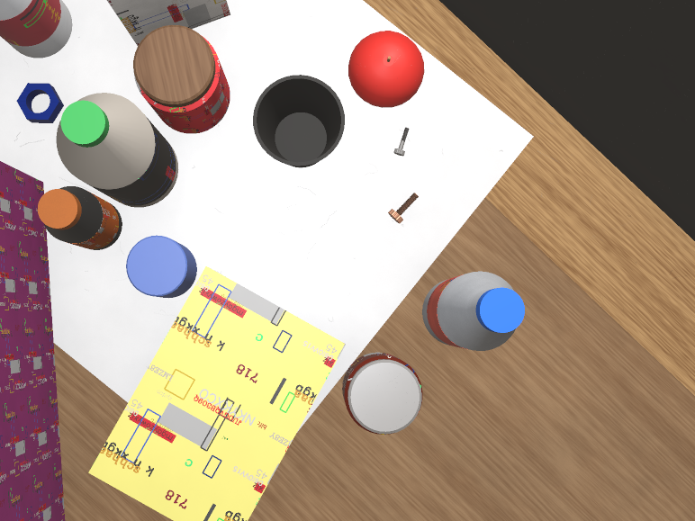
### How far away from the viewer does the jar at [182, 78] sit?
(a) 51.5 centimetres
(b) 79.1 centimetres
(c) 121.5 centimetres
(b)

### Distance of the cup at [299, 121] from the lens?
(a) 59.8 centimetres
(b) 39.4 centimetres
(c) 137.7 centimetres
(d) 90.8 centimetres
(d)

### How far from the jar at [182, 78] is the bolt at [402, 208]?
(a) 35.8 centimetres
(b) 22.9 centimetres
(b)

### distance camera the spot at pixel [265, 403]
(a) 44.5 centimetres
(b) 22.5 centimetres
(c) 11.4 centimetres
(d) 88.0 centimetres
(d)

### Camera-to-bolt at [402, 208] range?
(a) 90.1 centimetres
(b) 341.4 centimetres
(c) 175.4 centimetres
(a)

### What's the camera's distance to the spot at pixel [579, 278]?
(a) 92.5 centimetres
(b) 172.6 centimetres
(c) 49.5 centimetres
(b)

